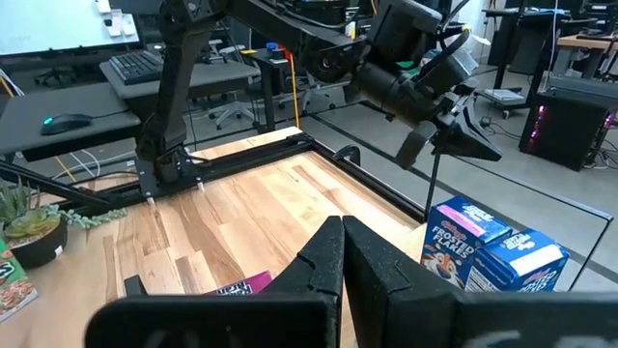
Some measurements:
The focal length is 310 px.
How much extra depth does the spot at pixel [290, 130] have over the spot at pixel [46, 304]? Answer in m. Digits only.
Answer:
0.522
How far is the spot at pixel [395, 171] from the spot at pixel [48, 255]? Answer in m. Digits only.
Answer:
2.379
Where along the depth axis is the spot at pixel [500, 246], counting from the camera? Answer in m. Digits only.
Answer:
0.288
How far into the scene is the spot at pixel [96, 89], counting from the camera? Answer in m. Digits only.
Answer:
1.283
